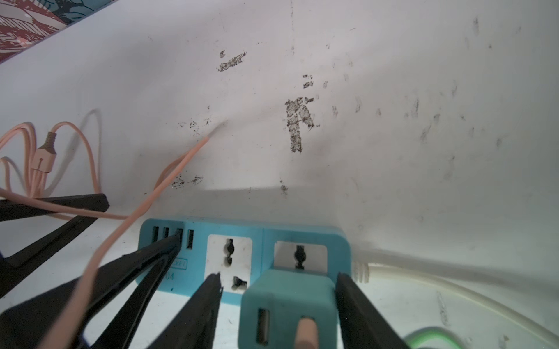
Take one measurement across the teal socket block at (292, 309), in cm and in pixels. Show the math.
Actual span ≈ 4.0 cm
Edge pixels: (240, 309), (336, 309)
Span in pixels = 336 − 240 = 96 px
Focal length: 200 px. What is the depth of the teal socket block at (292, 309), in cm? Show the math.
Distance = focal length × actual span ÷ span in pixels = 200 × 4.0 ÷ 96 = 8.3 cm
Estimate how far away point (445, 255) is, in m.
0.132
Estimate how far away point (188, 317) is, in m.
0.068
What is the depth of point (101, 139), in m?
0.222
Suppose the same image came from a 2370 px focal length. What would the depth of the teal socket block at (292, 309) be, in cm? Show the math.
Distance = focal length × actual span ÷ span in pixels = 2370 × 4.0 ÷ 96 = 98.8 cm
